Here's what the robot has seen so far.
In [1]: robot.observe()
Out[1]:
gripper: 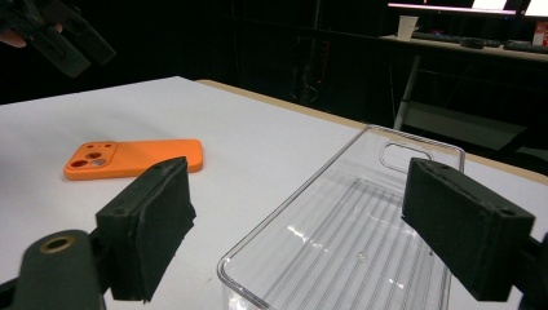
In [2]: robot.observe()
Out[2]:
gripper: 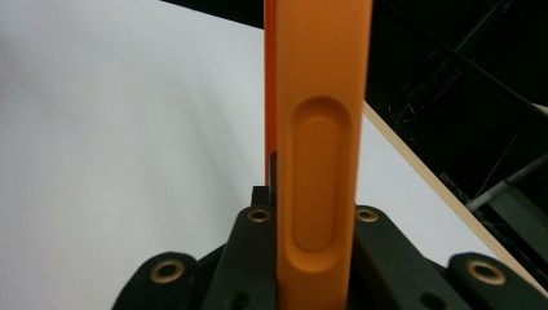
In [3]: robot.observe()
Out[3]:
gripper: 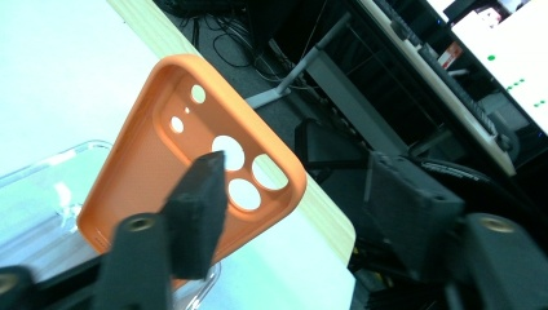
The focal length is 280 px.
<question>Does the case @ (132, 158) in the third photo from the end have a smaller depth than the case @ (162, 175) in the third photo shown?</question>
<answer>nope</answer>
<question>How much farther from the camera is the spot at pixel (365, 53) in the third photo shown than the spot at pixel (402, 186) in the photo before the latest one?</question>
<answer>120.4 cm</answer>
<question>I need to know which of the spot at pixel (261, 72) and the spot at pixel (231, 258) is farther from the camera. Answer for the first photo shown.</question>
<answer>the spot at pixel (261, 72)</answer>
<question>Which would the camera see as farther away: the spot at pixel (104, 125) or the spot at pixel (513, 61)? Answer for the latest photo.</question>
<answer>the spot at pixel (513, 61)</answer>
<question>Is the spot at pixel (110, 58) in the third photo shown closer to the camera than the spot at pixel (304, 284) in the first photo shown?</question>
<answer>nope</answer>
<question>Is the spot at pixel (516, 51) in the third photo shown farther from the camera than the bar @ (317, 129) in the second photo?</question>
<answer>yep</answer>
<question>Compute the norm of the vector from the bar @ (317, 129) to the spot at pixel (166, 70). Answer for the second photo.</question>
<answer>33.3 cm</answer>
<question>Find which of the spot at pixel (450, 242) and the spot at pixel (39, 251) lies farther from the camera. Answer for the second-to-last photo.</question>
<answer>the spot at pixel (450, 242)</answer>
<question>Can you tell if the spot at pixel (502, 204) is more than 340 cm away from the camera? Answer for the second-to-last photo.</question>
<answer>nope</answer>
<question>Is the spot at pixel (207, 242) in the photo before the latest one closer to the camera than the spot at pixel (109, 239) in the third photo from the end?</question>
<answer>nope</answer>
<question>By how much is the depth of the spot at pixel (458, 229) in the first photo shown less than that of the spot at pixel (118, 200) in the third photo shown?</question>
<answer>7.6 cm</answer>
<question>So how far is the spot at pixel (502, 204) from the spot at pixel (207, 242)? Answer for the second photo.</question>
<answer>168.4 cm</answer>
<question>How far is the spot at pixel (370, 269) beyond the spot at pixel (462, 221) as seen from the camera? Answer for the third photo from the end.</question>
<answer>16.0 cm</answer>
